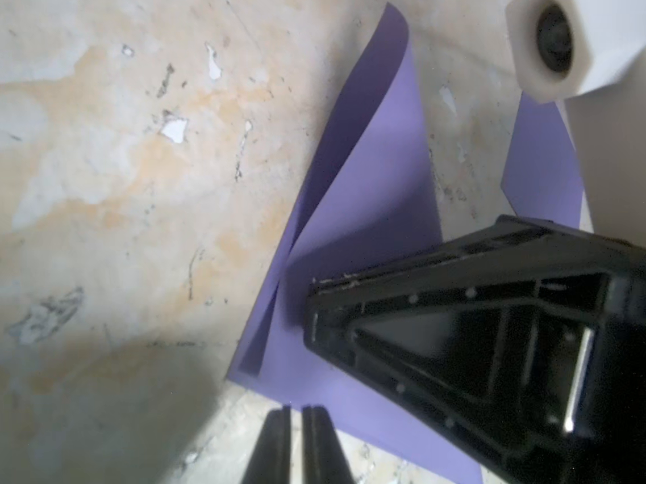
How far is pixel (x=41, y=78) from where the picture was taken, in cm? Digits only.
8.2
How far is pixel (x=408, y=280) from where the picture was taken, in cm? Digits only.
11.0
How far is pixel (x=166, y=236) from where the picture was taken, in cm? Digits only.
10.1
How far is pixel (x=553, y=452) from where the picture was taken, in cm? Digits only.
9.6
